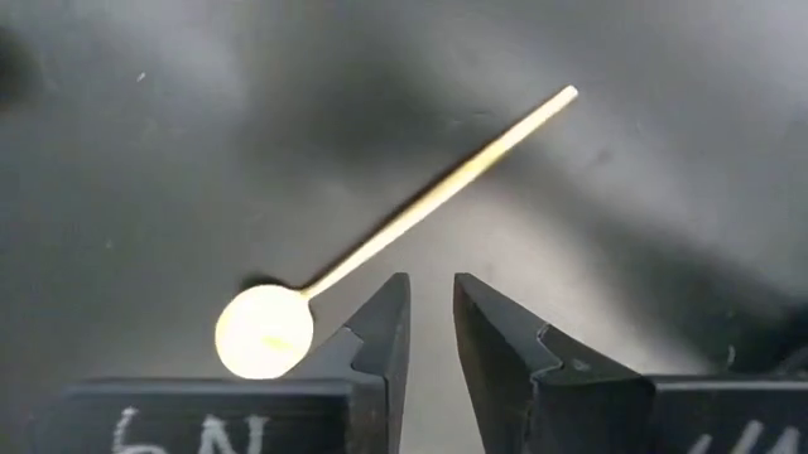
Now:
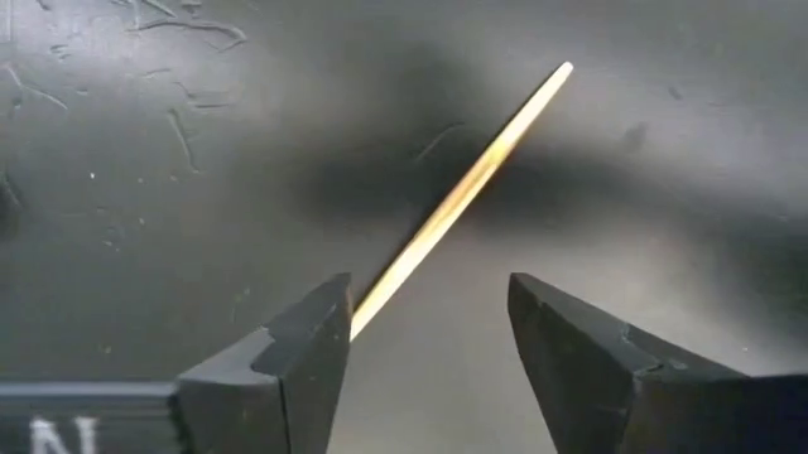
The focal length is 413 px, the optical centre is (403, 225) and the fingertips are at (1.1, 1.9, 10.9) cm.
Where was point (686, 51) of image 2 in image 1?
[655, 102]
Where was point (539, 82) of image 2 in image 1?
[547, 96]
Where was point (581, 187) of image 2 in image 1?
[541, 191]
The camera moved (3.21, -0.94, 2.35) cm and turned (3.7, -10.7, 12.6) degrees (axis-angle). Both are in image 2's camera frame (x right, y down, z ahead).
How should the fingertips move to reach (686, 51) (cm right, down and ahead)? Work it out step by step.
In image 1: (655, 102)
Lens distortion: small
Without the rotation = (655, 102) rotated by (-3.7, 10.7, -12.6) degrees = (731, 49)
Parallax in x = 731 - 686 = 45 px
Pixels from centre = 731 - 403 = 328 px
Depth = (focal length * move right - pixels from centre * move ahead) / parallax = (413 * 3.21 - 328 * 2.35) / 45 = (1325.73 - 770.8) / 45 = 554.93 / 45 = 12.3 cm
Right of the camera = (x - centre x) * depth / focal length = (686 - 403) * 12.3 / 413 = 8.4 cm
Down from the camera = (y - centre y) * depth / focal length = (51 - 225) * 12.3 / 413 = -5.2 cm
From the fingertips = (right, down, depth) - fingertips = (8.4, -5.2, 12.3) - (1.1, 1.9, 10.9) = (7.3, -7.1, 1.4) cm
Would the fingertips close on that exact spot? no
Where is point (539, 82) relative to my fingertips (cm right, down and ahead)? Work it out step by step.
In image 1: (547, 96)
Lens distortion: small
Without the rotation = (547, 96) rotated by (-3.7, 10.7, -12.6) degrees = (604, 77)
Parallax in x = 604 - 539 = 65 px
Pixels from centre = 604 - 403 = 201 px
Depth = (focal length * move right - pixels from centre * move ahead) / parallax = (413 * 3.21 - 201 * 2.35) / 65 = (1325.73 - 472.35) / 65 = 853.38 / 65 = 13.1 cm
Right of the camera = (x - centre x) * depth / focal length = (539 - 403) * 13.1 / 413 = 4.3 cm
Down from the camera = (y - centre y) * depth / focal length = (82 - 225) * 13.1 / 413 = -4.5 cm
From the fingertips = (right, down, depth) - fingertips = (4.3, -4.5, 13.1) - (1.1, 1.9, 10.9) = (3.2, -6.4, 2.2) cm
Would the fingertips close on that exact spot? no
